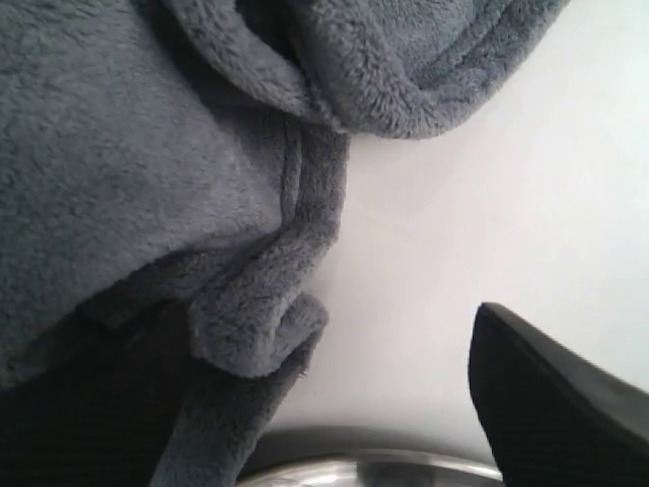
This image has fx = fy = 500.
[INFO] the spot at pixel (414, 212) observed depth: 17.8 cm.
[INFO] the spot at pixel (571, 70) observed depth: 16.6 cm.
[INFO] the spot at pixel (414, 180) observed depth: 17.6 cm.
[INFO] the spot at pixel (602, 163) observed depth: 16.9 cm.
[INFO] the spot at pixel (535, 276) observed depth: 17.7 cm.
